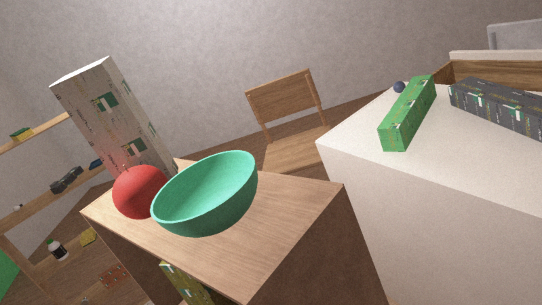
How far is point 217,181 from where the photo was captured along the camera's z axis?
0.45m

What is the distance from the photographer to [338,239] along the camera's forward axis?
0.38 metres

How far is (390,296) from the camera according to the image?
0.87 meters

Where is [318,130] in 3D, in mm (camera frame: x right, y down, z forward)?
(300, -141, 2320)

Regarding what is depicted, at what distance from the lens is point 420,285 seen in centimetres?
71.1

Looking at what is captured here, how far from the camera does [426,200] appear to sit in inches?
21.45

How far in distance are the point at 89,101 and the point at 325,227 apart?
331 millimetres

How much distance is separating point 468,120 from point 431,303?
14.47 inches

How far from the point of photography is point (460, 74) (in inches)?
34.42

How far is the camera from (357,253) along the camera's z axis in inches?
15.87

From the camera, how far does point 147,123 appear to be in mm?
531

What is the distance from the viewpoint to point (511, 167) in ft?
1.55

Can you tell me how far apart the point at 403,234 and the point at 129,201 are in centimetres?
46.5

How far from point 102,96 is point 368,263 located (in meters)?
0.38

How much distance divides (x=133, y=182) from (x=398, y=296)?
25.99 inches

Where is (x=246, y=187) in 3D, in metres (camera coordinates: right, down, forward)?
(-0.024, 0.035, 0.364)

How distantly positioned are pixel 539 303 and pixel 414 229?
192 mm

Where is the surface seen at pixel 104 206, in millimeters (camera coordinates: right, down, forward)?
(-260, 84, 579)
